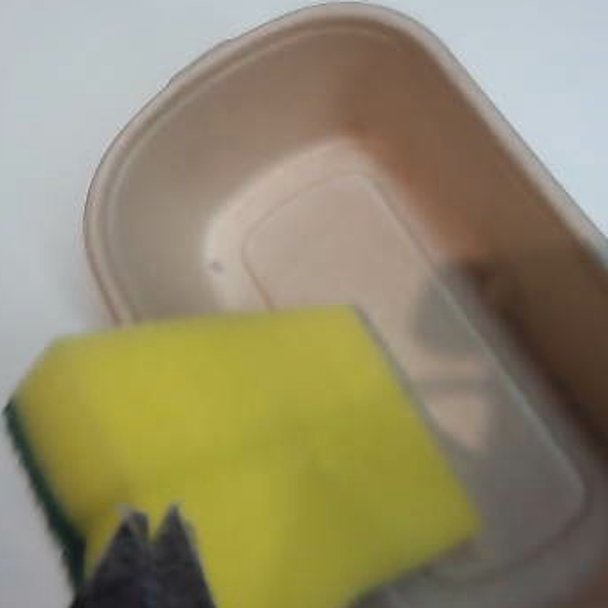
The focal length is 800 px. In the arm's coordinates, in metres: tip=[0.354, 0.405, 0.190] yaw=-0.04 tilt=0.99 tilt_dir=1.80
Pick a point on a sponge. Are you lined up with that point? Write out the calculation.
Sponge: pixel (274, 423)
Where the gripper would land if lowered vertically: (328, 539)
Error right in the image ≈ -0.012 m
Error up in the image ≈ 0.024 m
Image right, in the arm's axes = (cos(yaw), sin(yaw)) = (cos(-0.04), sin(-0.04)) = (0.999, -0.040)
Image up, in the arm's axes = (-sin(yaw), cos(yaw)) = (0.040, 0.999)
Move = error right × image right + error up × image up = -0.012 × (0.999, -0.040) + 0.024 × (0.040, 0.999) = (-0.011, 0.024) m
Goal = tip + move = (0.354, 0.405) + (-0.011, 0.024) = (0.343, 0.429) m
Distance to move = √((-0.011)² + 0.024²) = 0.026 m
Lined up (within 0.02 m)? 0.026 ≥ 0.02, so no
